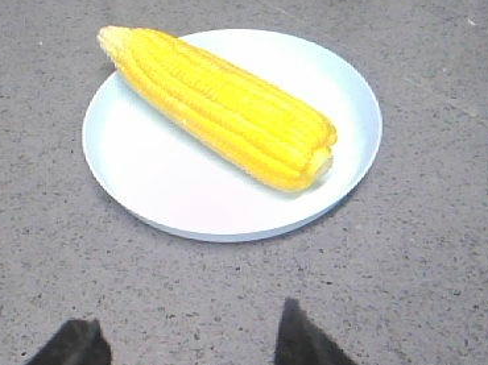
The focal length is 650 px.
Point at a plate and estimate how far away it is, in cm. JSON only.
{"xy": [151, 165], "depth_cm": 40.4}
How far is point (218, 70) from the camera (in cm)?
38.3
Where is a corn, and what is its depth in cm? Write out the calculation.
Location: (267, 132)
Edge pixels: (194, 135), (233, 65)
Size in pixels = sqrt((233 - 194)^2 + (135 - 65)^2) = 80 px
Real size ≈ 4.8 cm
Distance = focal length * real size / size in pixels = 650 * 4.8 / 80 = 39.0 cm
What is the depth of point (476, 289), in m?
0.333
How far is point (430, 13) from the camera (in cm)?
48.2
